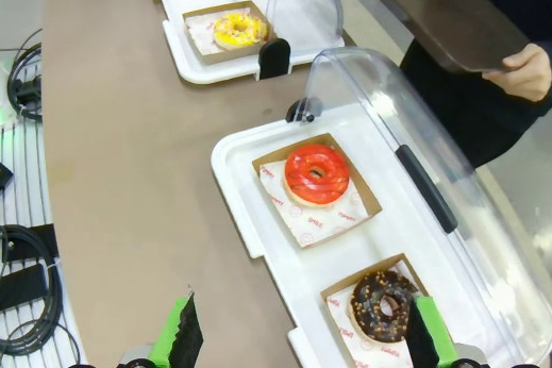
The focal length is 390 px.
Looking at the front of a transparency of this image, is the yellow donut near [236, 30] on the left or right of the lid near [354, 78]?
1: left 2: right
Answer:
1: left
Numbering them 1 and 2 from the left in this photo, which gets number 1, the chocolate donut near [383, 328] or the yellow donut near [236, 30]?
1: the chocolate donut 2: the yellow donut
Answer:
2: the yellow donut
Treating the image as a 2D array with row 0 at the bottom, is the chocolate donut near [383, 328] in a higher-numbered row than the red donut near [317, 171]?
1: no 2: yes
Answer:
1: no
